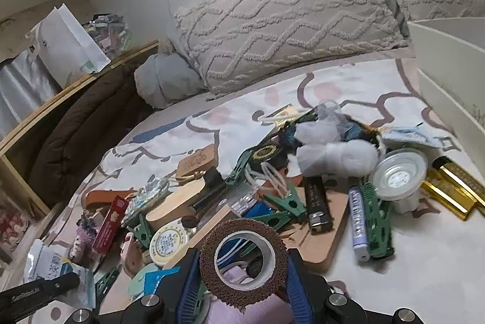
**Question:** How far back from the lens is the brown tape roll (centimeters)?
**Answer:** Approximately 10.2 cm.

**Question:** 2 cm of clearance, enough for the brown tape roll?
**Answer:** No.

